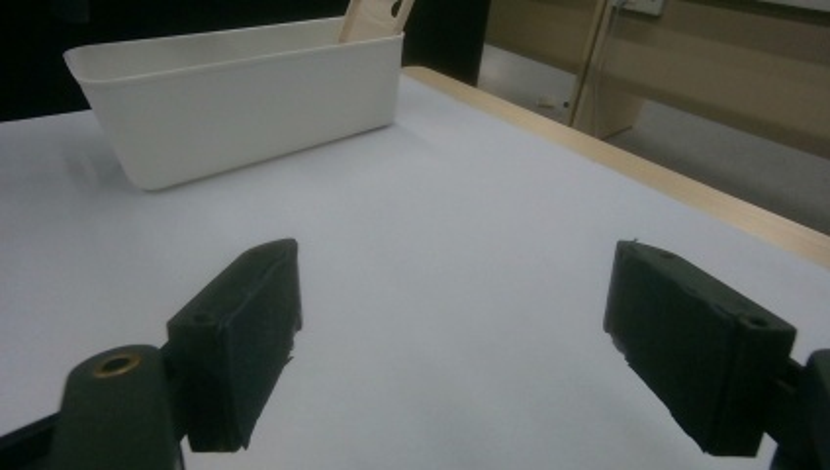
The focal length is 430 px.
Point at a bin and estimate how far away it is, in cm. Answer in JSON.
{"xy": [245, 96], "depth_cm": 34.7}
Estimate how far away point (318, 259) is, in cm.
29.6
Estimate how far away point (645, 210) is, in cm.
36.2
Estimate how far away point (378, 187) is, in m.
0.370
